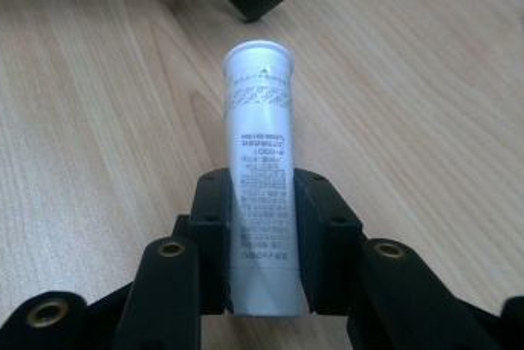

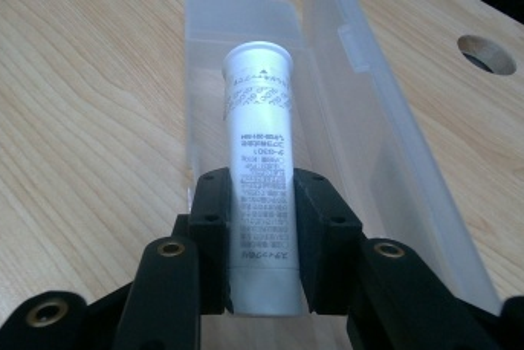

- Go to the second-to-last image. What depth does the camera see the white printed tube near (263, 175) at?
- It's about 9.5 cm away.
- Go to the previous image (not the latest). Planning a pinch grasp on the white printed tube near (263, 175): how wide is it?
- Probably around 1.8 cm.
